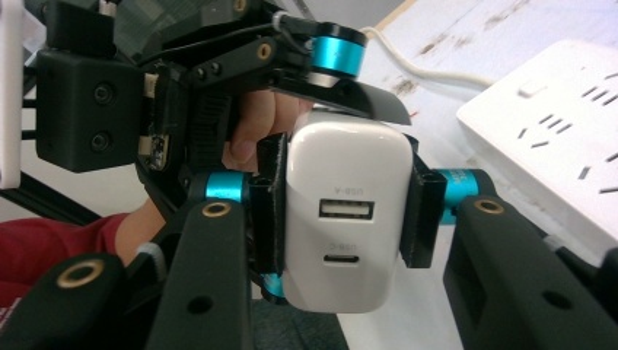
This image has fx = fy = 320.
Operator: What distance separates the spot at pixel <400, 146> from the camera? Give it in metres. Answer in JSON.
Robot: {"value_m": 0.09}
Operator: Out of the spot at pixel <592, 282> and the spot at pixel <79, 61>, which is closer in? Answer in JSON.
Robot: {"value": "spot at pixel <592, 282>"}
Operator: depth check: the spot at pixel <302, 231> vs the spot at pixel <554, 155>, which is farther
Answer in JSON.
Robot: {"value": "spot at pixel <554, 155>"}
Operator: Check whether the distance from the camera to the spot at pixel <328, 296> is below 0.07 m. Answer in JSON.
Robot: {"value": false}
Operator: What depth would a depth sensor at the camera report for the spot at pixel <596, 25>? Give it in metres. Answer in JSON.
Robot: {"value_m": 0.24}
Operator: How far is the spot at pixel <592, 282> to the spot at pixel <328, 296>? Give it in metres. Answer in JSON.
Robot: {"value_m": 0.06}
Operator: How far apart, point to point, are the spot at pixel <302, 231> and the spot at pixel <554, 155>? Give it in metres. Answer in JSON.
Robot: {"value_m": 0.15}
